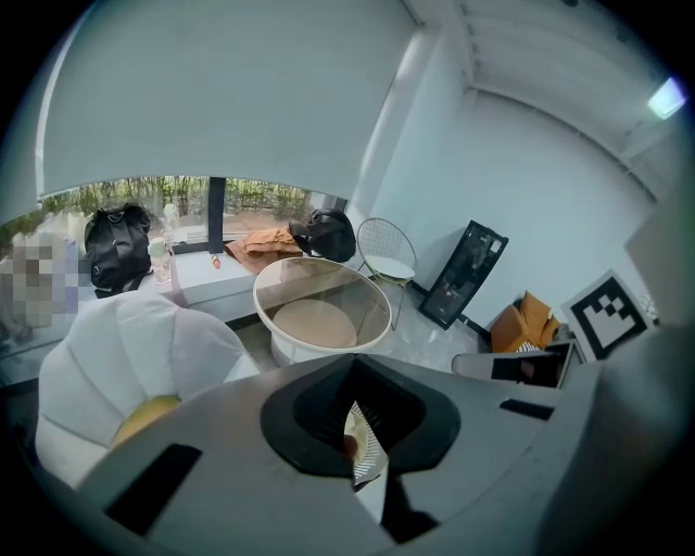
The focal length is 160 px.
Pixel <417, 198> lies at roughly 1623 millimeters from the camera.
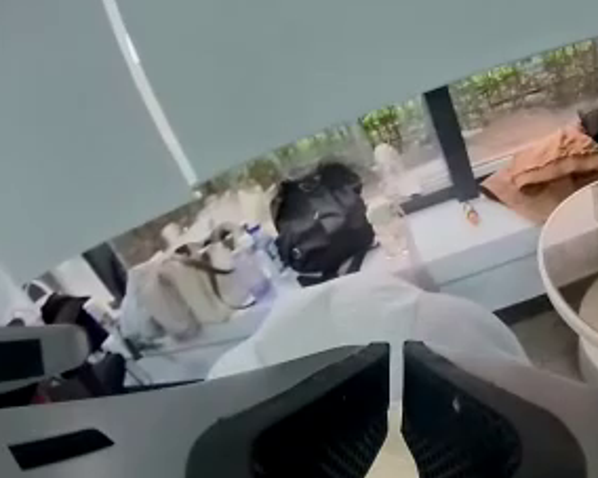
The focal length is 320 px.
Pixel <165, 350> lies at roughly 1327 millimeters from the camera.
